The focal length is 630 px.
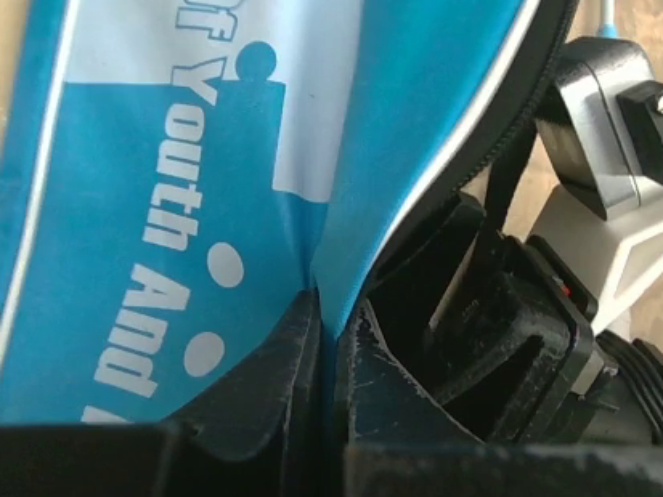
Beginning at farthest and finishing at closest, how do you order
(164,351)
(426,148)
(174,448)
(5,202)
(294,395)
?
(5,202), (164,351), (426,148), (294,395), (174,448)

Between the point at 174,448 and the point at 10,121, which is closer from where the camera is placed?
the point at 174,448

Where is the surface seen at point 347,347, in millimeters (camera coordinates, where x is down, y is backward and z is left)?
(17, -110, -3)

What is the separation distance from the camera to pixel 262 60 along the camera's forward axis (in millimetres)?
167

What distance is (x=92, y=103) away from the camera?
186mm

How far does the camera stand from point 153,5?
0.183 m

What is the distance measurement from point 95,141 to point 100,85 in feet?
0.057

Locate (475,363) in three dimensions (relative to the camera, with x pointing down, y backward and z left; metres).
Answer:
(0.026, -0.142, -0.033)

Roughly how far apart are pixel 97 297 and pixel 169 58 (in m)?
0.070

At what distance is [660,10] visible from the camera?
1.138 ft

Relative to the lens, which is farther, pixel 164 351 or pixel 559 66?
pixel 164 351

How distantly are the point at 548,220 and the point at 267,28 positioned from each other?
9.7 cm

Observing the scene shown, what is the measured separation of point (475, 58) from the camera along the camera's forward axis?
0.132 m

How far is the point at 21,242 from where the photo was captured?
0.187 meters

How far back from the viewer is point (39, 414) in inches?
7.11

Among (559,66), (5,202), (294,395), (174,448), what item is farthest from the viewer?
(5,202)

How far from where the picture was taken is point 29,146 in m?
0.191

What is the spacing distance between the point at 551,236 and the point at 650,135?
0.152ft

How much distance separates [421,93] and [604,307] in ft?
0.232

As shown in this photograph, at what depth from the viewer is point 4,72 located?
0.196 metres

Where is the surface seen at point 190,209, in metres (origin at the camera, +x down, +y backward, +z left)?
(-0.011, -0.171, 0.038)

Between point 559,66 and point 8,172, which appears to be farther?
point 8,172
